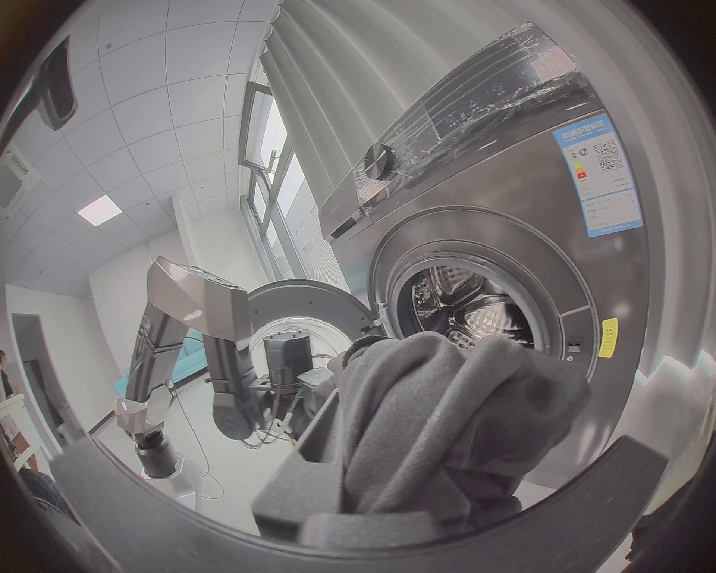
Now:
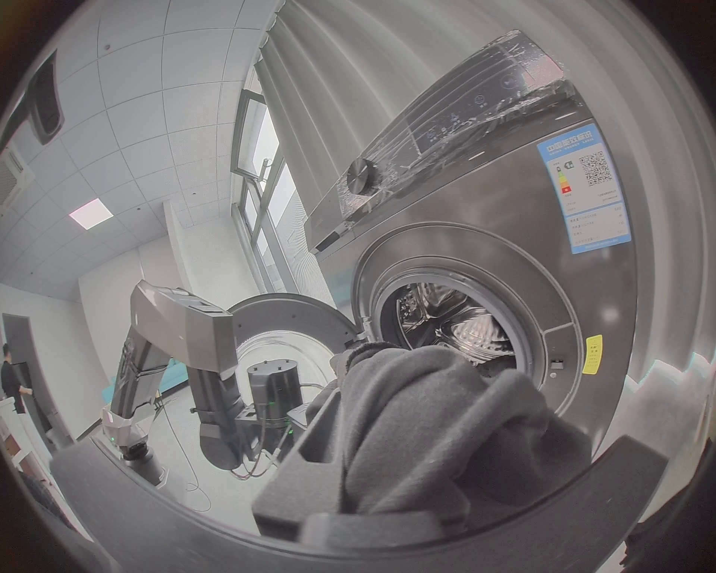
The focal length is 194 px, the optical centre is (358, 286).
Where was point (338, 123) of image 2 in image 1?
[348, 112]
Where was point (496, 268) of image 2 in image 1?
[514, 251]
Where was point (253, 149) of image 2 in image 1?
[261, 141]
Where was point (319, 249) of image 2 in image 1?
[334, 236]
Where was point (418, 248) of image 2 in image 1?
[437, 232]
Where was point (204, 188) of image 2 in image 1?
[212, 182]
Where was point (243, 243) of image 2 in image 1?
[252, 235]
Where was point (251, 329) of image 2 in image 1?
[267, 316]
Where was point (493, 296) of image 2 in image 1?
[513, 279]
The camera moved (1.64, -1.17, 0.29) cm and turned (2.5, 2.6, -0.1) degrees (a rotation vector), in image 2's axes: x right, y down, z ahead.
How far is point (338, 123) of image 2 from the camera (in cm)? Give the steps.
In image 1: (348, 112)
Lens distortion: too large to triangulate
Estimated depth ≈ 75.8 cm
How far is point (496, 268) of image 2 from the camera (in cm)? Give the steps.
In image 1: (514, 251)
Lens distortion: too large to triangulate
Estimated depth ≈ 20.2 cm
